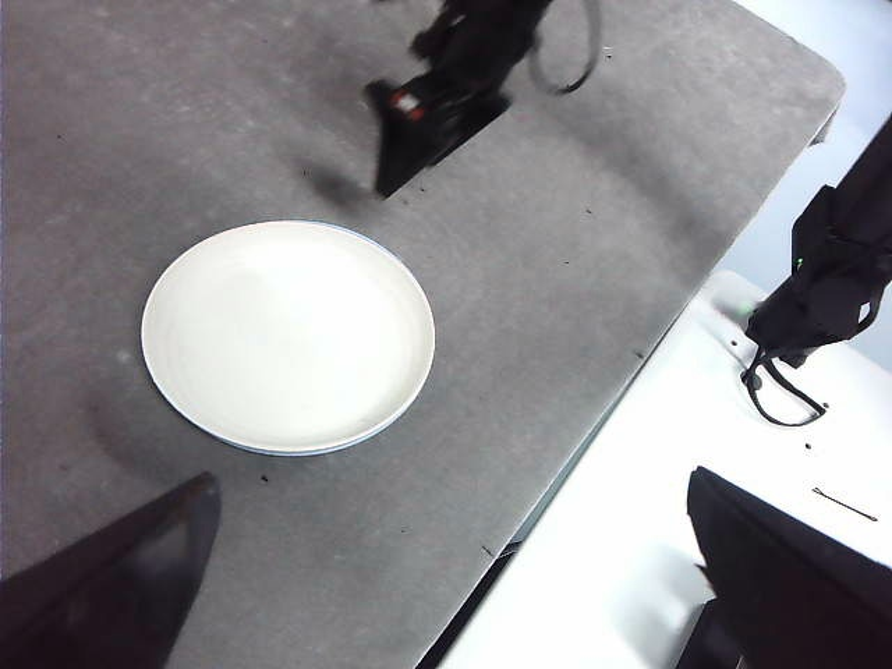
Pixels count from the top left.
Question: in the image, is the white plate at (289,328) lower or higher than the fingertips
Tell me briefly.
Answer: The white plate at (289,328) is higher in the image.

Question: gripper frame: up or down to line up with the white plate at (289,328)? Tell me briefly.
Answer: It's down.

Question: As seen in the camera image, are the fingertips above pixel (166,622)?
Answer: Yes.

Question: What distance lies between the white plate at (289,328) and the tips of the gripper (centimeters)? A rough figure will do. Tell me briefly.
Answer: 38 centimeters, roughly.

